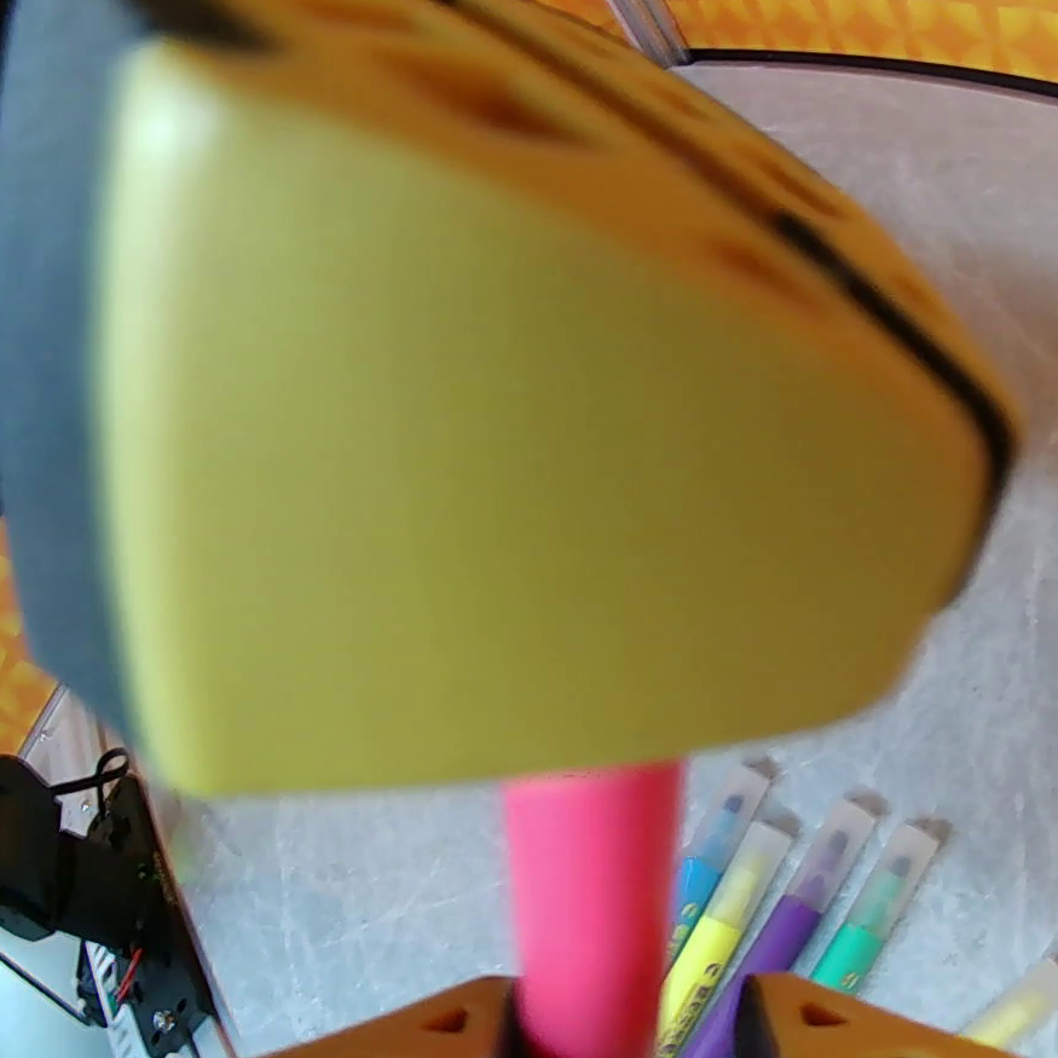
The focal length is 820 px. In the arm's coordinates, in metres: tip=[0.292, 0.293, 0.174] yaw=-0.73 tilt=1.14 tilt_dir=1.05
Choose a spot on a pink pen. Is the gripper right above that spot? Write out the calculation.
Pink pen: pixel (590, 839)
Where the gripper would land: (632, 987)
Error right in the picture ≈ 0.013 m, ignoring height (the point only appears left of the landing spot because of the viewpoint)
Error up in the picture ≈ 0.008 m
Picture right, in the arm's axes = (cos(yaw), sin(yaw)) = (cos(-0.73), sin(-0.73)) = (0.745, -0.667)
Picture up, in the arm's axes = (-sin(yaw), cos(yaw)) = (0.667, 0.745)
Move = error right * picture right + error up * picture up = 0.013 * (0.745, -0.667) + 0.008 * (0.667, 0.745) = (0.015, -0.003) m
Goal = tip + move = (0.292, 0.293) + (0.015, -0.003) = (0.307, 0.290) m
Length of the move = sqrt(0.015^2 + (-0.003)^2) = 0.015 m
Lined up (within 0.02 m)? 0.015 < 0.02, so yes
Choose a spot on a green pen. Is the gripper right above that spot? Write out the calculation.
Green pen: pixel (891, 883)
Where the gripper would land: (632, 987)
Error right in the picture ≈ 0.017 m
Error up in the picture ≈ 0.044 m
Picture right, in the arm's axes = (cos(yaw), sin(yaw)) = (cos(-0.73), sin(-0.73)) = (0.745, -0.667)
Picture up, in the arm's axes = (-sin(yaw), cos(yaw)) = (0.667, 0.745)
Move = error right * picture right + error up * picture up = 0.017 * (0.745, -0.667) + 0.044 * (0.667, 0.745) = (0.042, 0.021) m
Goal = tip + move = (0.292, 0.293) + (0.042, 0.021) = (0.334, 0.314) m
Length of the move = sqrt(0.042^2 + 0.021^2) = 0.047 m
Lined up (within 0.02 m)? 0.047 >= 0.02, so no
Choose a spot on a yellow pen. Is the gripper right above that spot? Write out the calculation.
Yellow pen: pixel (698, 969)
Where the gripper would land: (632, 987)
Error right in the picture ≈ -0.048 m, ignoring height (the point only appears right of the landing spot because of the viewpoint)
Error up in the picture ≈ 0.025 m
Picture right, in the arm's axes = (cos(yaw), sin(yaw)) = (cos(-0.73), sin(-0.73)) = (0.745, -0.667)
Picture up, in the arm's axes = (-sin(yaw), cos(yaw)) = (0.667, 0.745)
Move = error right * picture right + error up * picture up = -0.048 * (0.745, -0.667) + 0.025 * (0.667, 0.745) = (-0.019, 0.051) m
Goal = tip + move = (0.292, 0.293) + (-0.019, 0.051) = (0.273, 0.344) m
Length of the move = sqrt((-0.019)^2 + 0.051^2) = 0.054 m
Lined up (within 0.02 m)? 0.054 >= 0.02, so no
